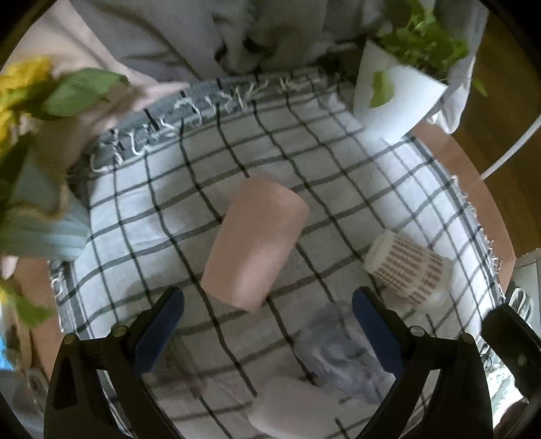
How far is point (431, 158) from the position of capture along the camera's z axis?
28.6cm

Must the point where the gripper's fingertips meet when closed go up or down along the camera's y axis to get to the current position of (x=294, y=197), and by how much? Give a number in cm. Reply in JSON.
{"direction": "up", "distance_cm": 6.2}

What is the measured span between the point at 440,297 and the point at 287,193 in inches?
7.50

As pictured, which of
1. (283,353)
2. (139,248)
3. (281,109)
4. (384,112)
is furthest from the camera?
(281,109)

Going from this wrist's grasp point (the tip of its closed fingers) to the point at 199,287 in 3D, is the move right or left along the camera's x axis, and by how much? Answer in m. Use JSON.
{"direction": "left", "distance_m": 0.074}

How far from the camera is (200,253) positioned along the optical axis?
0.731 ft

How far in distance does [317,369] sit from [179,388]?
15.7cm

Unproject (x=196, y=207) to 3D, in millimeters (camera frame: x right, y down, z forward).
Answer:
(-86, -25, 241)

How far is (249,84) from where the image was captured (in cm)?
28.1

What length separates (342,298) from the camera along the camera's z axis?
0.689ft

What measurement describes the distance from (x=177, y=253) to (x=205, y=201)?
7.1cm

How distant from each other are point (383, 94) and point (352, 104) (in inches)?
5.77

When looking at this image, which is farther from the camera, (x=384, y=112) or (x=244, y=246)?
(x=384, y=112)

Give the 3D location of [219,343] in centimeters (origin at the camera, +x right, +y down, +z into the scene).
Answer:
(-5.0, 12.0, 19.0)

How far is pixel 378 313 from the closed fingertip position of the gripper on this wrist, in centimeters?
7.2

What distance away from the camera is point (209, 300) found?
0.206 metres

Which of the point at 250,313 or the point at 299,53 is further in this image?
the point at 299,53

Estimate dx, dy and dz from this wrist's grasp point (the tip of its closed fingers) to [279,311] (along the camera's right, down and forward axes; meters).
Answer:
(0.012, 0.051, 0.074)

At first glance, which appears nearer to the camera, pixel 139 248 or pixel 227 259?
pixel 227 259

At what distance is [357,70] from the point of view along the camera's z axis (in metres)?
0.294

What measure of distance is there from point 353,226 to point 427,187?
0.178 metres

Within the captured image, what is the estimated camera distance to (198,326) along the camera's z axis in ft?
0.640

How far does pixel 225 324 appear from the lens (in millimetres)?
198

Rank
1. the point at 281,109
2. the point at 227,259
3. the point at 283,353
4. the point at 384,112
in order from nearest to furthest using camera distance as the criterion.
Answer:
the point at 227,259, the point at 283,353, the point at 384,112, the point at 281,109

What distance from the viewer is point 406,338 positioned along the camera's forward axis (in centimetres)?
6.2

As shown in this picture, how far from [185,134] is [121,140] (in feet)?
0.356

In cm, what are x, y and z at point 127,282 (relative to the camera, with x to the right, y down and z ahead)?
(-17.1, 6.6, 20.5)
